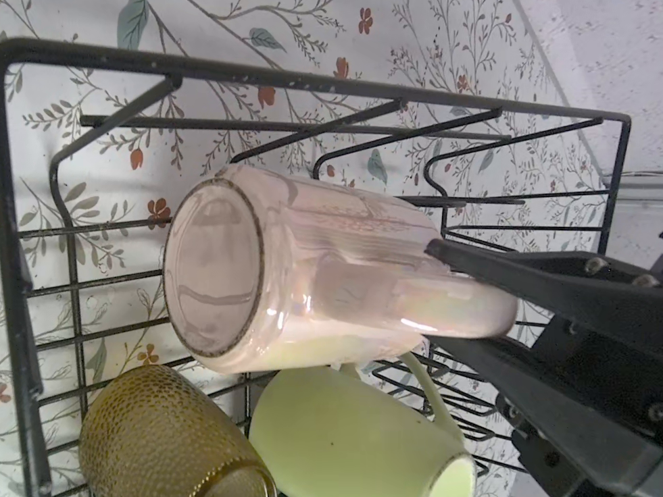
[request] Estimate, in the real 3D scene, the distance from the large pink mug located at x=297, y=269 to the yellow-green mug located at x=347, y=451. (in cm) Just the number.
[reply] 12.8
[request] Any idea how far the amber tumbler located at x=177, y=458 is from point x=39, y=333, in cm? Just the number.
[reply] 9.6
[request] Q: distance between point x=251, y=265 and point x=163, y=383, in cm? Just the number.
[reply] 8.0
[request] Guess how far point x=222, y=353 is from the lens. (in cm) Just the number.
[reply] 17.6
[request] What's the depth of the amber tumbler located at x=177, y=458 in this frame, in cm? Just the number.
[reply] 17.0
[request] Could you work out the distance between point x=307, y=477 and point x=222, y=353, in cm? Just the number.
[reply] 11.9
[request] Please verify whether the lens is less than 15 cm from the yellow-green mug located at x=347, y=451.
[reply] No
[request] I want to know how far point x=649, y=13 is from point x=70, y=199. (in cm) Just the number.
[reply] 60.9
